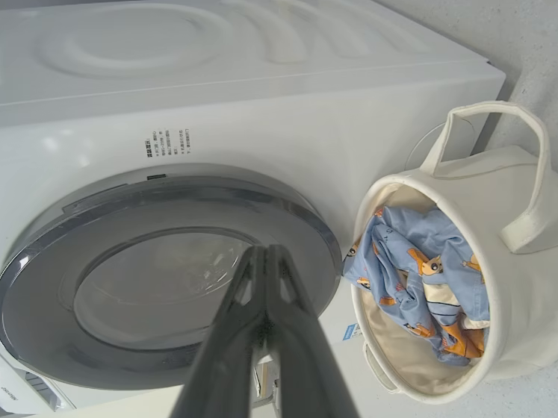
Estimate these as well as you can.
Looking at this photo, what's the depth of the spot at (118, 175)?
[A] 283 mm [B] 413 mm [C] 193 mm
B
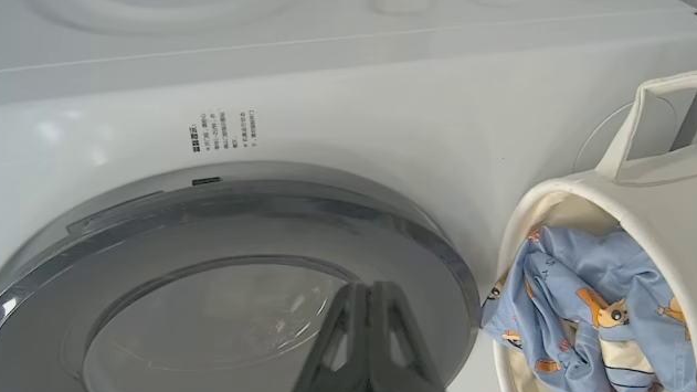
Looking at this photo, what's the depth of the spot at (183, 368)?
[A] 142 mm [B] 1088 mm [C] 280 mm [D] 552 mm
D
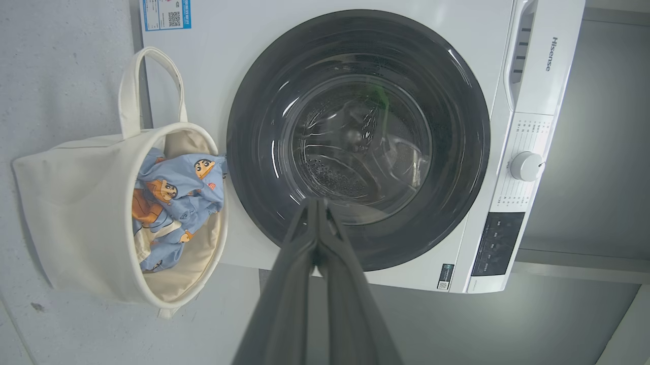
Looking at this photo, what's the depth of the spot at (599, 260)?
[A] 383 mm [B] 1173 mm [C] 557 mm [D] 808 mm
B
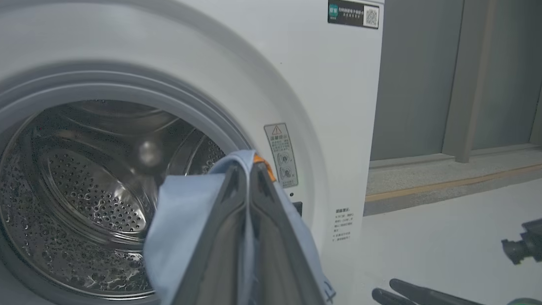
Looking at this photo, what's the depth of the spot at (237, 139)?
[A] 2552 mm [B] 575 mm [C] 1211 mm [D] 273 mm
D
